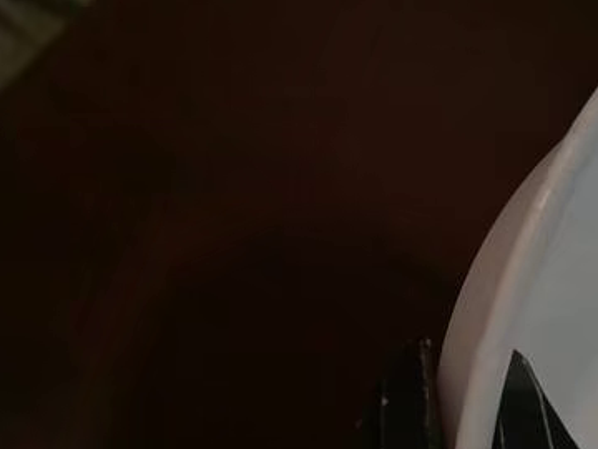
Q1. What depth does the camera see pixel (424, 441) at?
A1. 70 millimeters.

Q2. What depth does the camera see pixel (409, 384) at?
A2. 74 millimeters.

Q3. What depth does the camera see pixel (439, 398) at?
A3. 75 millimeters.

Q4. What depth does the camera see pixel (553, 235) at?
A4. 64 millimeters.

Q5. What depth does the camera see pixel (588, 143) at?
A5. 65 millimeters.

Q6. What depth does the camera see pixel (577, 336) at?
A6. 116 millimeters.

